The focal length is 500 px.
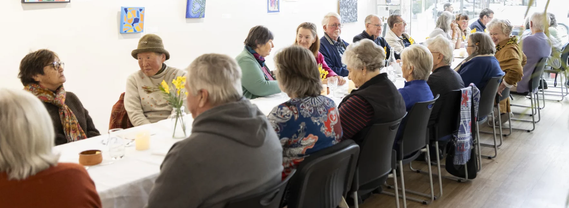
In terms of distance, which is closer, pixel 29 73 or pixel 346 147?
pixel 346 147

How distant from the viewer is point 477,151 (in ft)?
16.5

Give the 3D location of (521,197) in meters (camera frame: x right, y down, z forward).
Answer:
(1.78, 0.70, 3.75)

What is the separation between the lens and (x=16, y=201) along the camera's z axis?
5.17 feet

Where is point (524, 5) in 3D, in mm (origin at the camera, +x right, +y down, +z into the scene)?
(4250, -1749, 8861)

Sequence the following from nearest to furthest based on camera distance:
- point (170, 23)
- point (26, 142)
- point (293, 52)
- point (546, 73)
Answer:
1. point (26, 142)
2. point (293, 52)
3. point (170, 23)
4. point (546, 73)

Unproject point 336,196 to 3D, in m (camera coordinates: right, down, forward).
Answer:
(0.24, 0.43, 2.34)

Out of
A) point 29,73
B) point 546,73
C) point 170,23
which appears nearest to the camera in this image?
point 29,73

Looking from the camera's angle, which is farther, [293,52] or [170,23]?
[170,23]

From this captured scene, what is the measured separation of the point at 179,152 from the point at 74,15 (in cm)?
343

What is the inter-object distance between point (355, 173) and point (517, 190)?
6.51 feet

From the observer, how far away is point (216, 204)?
174 centimetres

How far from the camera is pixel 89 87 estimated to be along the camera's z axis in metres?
4.85

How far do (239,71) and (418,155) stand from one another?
1889 millimetres

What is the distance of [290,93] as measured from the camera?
245 cm

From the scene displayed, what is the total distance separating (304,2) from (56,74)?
16.4 feet

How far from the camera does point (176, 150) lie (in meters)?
1.73

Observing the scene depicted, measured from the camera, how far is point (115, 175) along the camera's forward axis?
2.18m

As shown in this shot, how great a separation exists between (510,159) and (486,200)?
3.92 feet

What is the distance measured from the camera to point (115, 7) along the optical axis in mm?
4957

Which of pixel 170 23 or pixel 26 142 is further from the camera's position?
pixel 170 23

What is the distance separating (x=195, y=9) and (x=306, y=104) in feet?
12.4

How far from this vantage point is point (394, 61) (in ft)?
17.2
